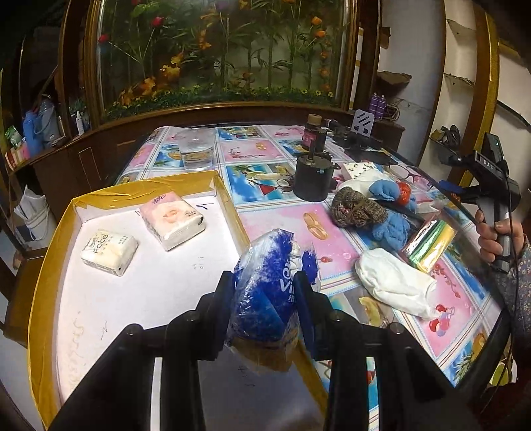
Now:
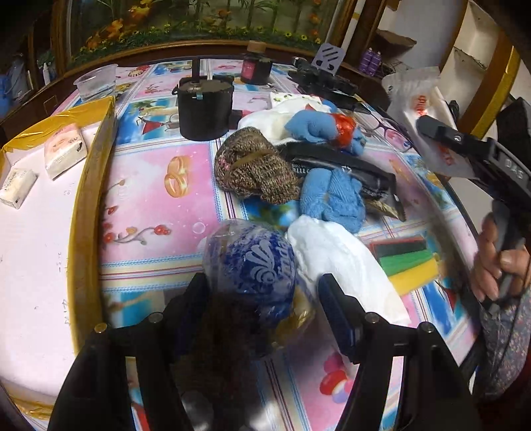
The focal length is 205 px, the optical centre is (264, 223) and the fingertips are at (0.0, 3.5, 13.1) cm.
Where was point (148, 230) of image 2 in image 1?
[317, 260]
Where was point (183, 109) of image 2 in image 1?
[300, 178]
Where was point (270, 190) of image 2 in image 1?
[377, 216]
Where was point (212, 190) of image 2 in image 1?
[341, 232]
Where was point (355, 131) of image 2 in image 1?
[411, 193]
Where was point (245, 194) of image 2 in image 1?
[363, 223]
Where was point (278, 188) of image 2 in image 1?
[381, 215]
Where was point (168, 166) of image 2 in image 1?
[304, 219]
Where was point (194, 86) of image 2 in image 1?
[311, 161]
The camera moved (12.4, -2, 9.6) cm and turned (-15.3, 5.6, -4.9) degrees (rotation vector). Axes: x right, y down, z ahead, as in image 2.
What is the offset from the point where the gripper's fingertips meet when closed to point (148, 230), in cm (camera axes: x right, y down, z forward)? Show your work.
In image 1: (317, 260)
Lens distortion: too large to triangulate
Depth by eye ≈ 13.7 cm
Right of the camera ≈ -8.8 cm
Down from the camera ≈ 0.5 cm
From the fingertips = (right, down, depth) − fingertips = (-8.8, 0.5, 13.7) − (0.0, 3.5, 13.1) = (-8.8, -3.0, 0.6) cm
Would closing now pinch that exact spot? no
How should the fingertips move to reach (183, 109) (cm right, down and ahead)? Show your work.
In image 1: (300, 178)
Lens distortion: too large to triangulate
Depth by eye ≈ 17.2 cm
Right of the camera ≈ -8.2 cm
Down from the camera ≈ -11.5 cm
From the fingertips = (right, down, depth) − fingertips = (-8.2, -11.5, 17.2) − (0.0, 3.5, 13.1) = (-8.2, -15.0, 4.1) cm
Would closing now pinch that exact spot? no
